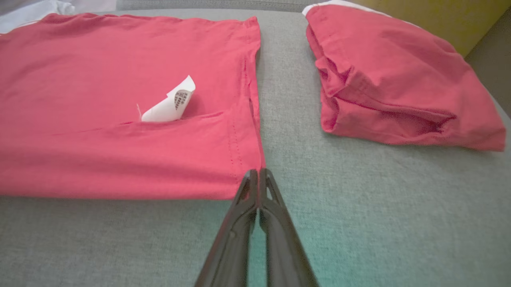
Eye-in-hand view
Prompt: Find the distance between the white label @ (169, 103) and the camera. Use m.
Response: About 0.145 metres from the camera.

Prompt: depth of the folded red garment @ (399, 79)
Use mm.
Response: It's about 149 millimetres away.

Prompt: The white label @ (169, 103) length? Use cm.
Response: It's 4.0 centimetres long.

